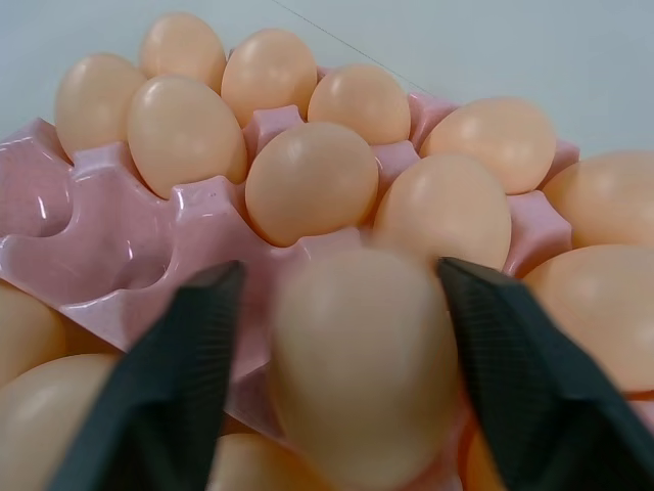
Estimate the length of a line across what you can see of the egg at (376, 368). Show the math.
True size: about 3.8 cm
Endpoints: (270, 368), (457, 368)
Size in pixels = 457 - 270 = 187 px
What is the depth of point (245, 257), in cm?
10.9
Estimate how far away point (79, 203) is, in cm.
11.8
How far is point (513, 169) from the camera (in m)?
0.118
